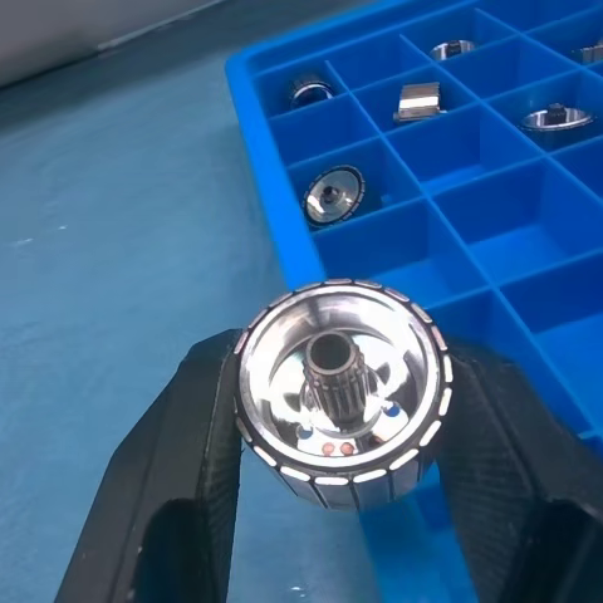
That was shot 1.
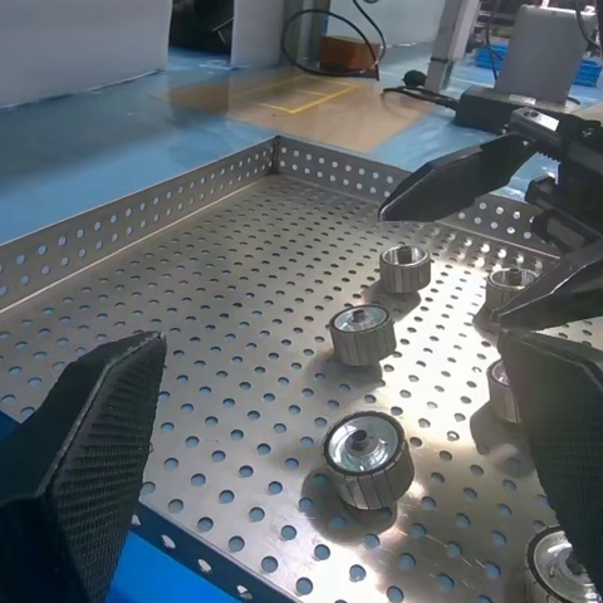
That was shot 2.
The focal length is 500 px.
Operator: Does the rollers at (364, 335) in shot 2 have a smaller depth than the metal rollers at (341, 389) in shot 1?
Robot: Nope.
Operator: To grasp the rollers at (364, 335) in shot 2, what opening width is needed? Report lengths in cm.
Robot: Approximately 3.3 cm.
